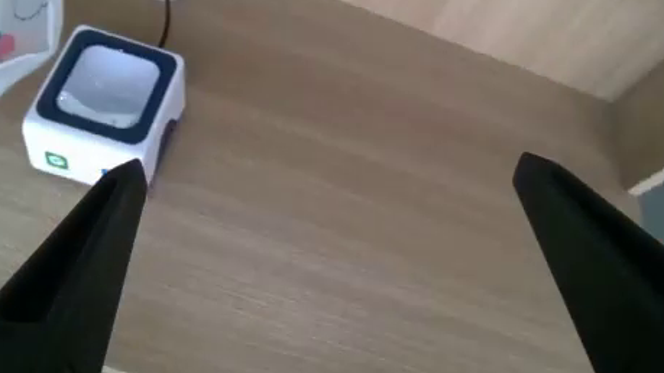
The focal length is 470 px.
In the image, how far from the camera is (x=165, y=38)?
0.47 metres

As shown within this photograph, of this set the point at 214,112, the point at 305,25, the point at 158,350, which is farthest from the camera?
the point at 305,25

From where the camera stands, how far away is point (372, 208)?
45.1 centimetres

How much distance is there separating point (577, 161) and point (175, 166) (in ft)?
1.47

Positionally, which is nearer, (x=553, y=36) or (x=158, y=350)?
(x=158, y=350)

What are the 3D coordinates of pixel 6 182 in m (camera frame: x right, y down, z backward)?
(-0.259, -0.003, -0.357)

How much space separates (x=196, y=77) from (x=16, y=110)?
0.16m

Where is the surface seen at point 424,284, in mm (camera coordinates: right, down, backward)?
(81, 87, -426)

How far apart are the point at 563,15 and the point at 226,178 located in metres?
0.41

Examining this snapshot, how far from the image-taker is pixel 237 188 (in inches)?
16.47

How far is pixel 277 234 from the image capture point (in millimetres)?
407

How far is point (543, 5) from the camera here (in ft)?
1.78

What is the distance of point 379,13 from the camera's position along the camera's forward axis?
0.59m

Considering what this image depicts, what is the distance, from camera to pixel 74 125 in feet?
1.10

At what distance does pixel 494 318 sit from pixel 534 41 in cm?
33.5

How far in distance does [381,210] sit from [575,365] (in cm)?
21.5

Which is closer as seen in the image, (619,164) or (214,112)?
(214,112)

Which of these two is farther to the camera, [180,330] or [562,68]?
[562,68]

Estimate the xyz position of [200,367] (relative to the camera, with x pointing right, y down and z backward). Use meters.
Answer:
(-0.096, 0.132, -0.335)

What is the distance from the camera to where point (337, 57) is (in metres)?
0.54

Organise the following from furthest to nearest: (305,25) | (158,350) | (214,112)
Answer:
(305,25), (214,112), (158,350)

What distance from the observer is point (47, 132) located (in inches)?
13.03

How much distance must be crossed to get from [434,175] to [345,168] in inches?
3.80
